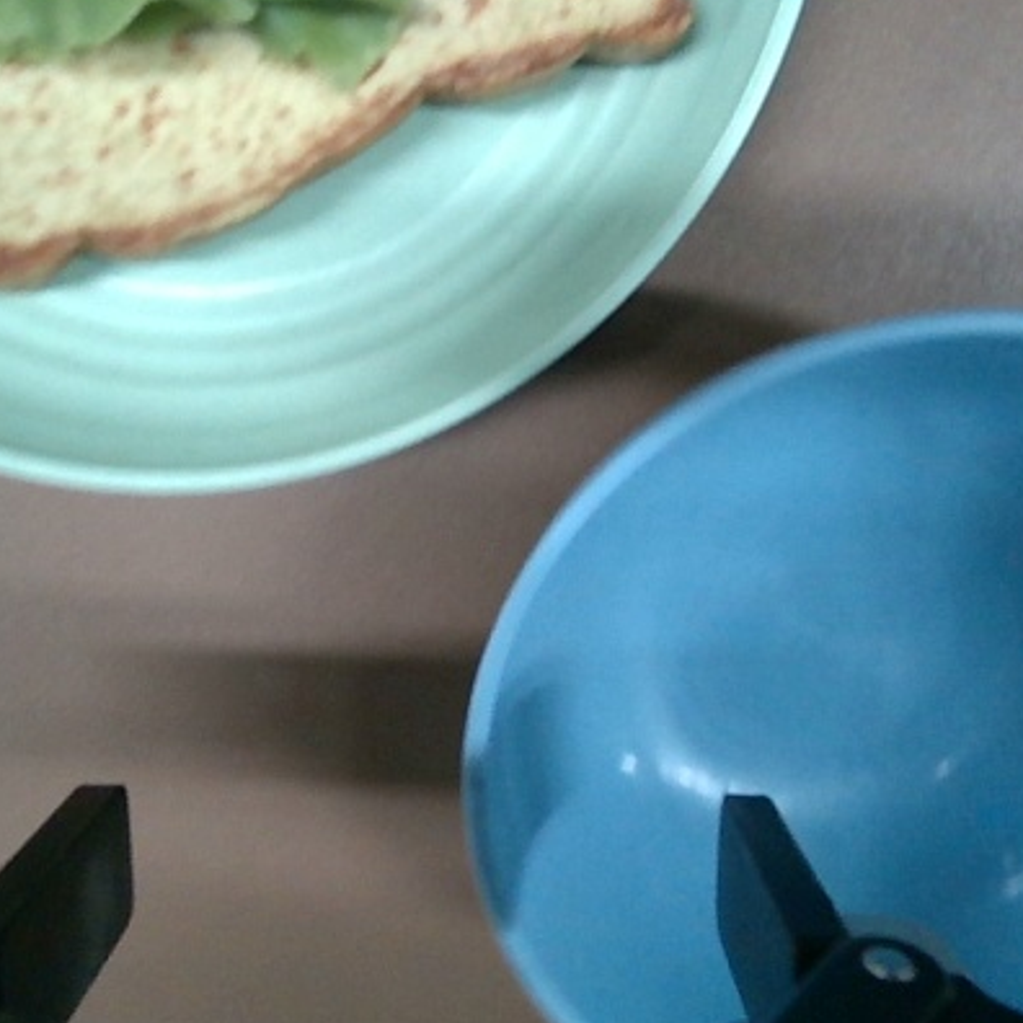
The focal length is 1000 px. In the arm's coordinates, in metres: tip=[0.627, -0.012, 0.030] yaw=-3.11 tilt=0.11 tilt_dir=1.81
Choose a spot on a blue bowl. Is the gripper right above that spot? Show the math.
Blue bowl: pixel (949, 585)
Where the gripper would land: (432, 744)
Error right in the image ≈ 0.097 m
Error up in the image ≈ 0.034 m
Image right, in the arm's axes = (cos(yaw), sin(yaw)) = (cos(-3.11), sin(-3.11)) = (-1.000, -0.032)
Image up, in the arm's axes = (-sin(yaw), cos(yaw)) = (0.032, -1.000)
Move = error right × image right + error up × image up = 0.097 × (-1.000, -0.032) + 0.034 × (0.032, -1.000) = (-0.096, -0.037) m
Target = tip + move = (0.627, -0.012) + (-0.096, -0.037) = (0.531, -0.049) m
Length of the move = √((-0.096)² + (-0.037)²) = 0.103 m
Lined up (within 0.02 m)? 0.103 ≥ 0.02, so no
